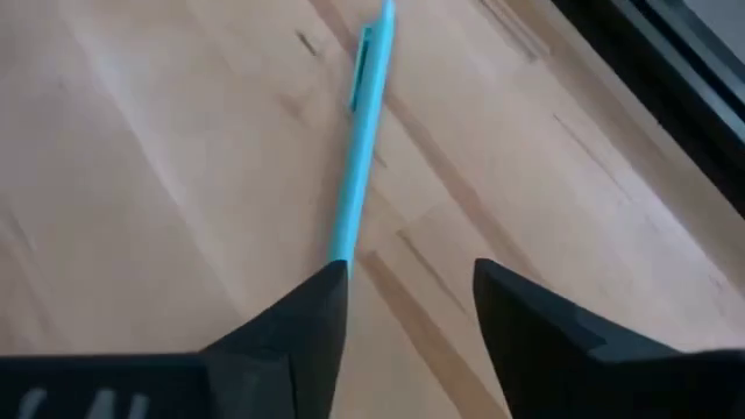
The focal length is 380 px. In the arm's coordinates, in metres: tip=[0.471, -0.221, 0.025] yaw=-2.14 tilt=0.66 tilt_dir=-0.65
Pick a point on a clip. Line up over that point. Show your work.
Clip: pixel (361, 66)
Where the gripper would land: (406, 282)
Gap right in the image ≈ -0.017 m
Gap up in the image ≈ 0.079 m
Image right, in the arm's axes = (cos(yaw), sin(yaw)) = (cos(-2.14), sin(-2.14)) = (-0.539, -0.842)
Image up, in the arm's axes = (-sin(yaw), cos(yaw)) = (0.842, -0.539)
Move = gap right × image right + gap up × image up = -0.017 × (-0.539, -0.842) + 0.079 × (0.842, -0.539) = (0.076, -0.028) m
New position = tip + move = (0.471, -0.221) + (0.076, -0.028) = (0.547, -0.249) m
Distance to move = √(0.076² + (-0.028)²) = 0.081 m
Lined up before moving (within 0.02 m)? 0.081 ≥ 0.02, so no
